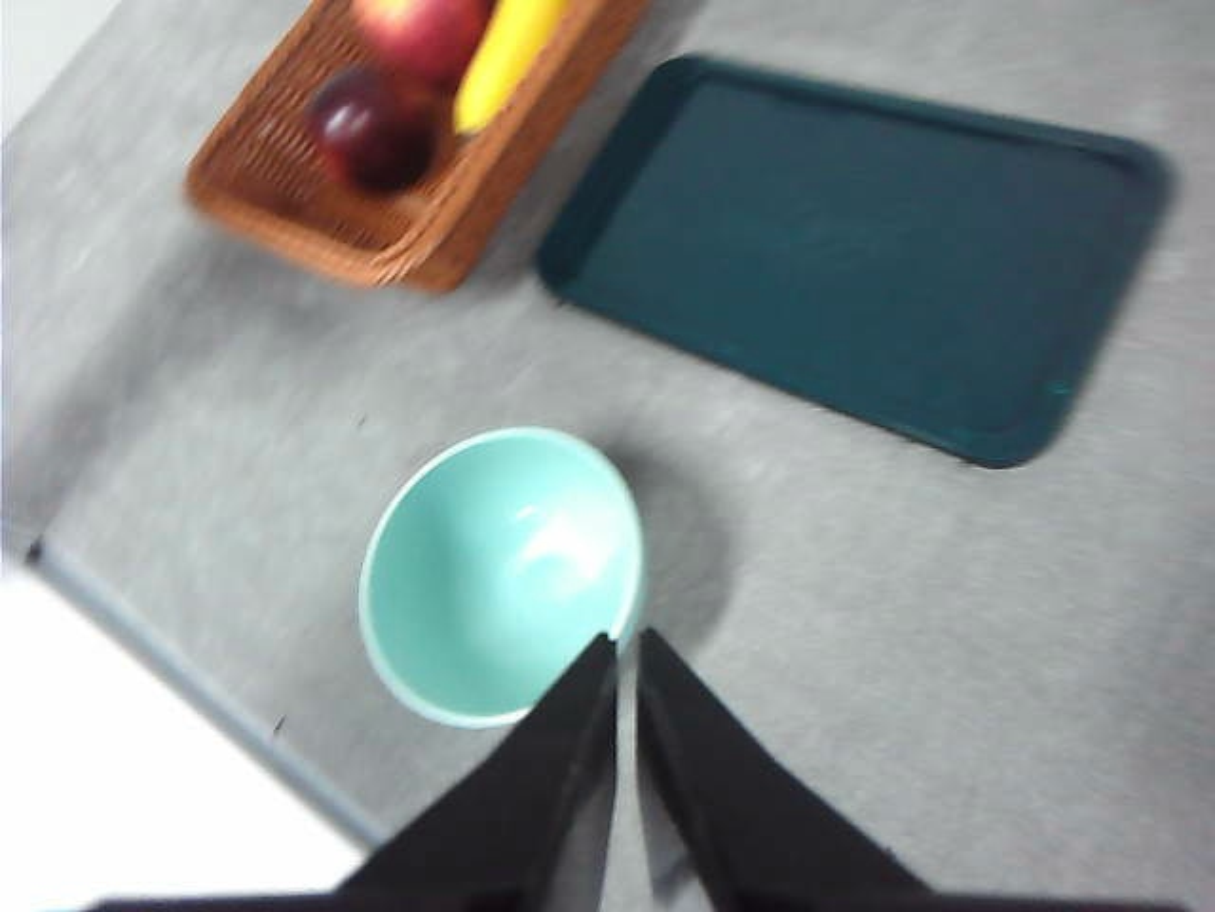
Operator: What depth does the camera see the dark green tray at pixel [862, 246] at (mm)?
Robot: 398 mm
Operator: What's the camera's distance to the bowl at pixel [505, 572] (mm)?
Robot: 393 mm
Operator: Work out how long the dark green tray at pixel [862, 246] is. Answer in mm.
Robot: 270 mm
